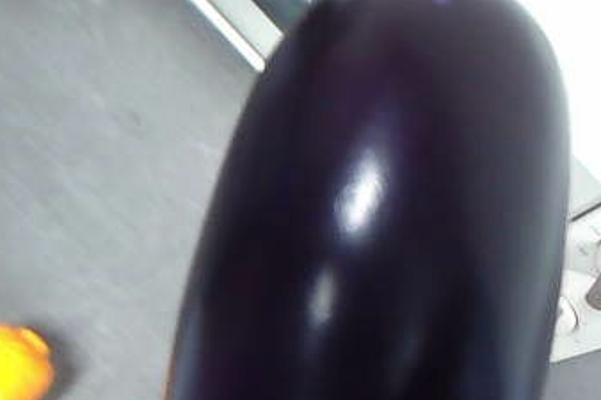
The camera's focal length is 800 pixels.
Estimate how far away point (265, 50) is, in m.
0.452
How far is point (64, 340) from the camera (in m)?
0.418
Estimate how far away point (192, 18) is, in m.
0.493
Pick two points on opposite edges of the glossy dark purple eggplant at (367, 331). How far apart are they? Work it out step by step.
True size ≈ 4.1 cm
Endpoints: (186, 299), (547, 363)
Size in pixels = √((547 − 186)² + (363 − 299)²) = 367 px
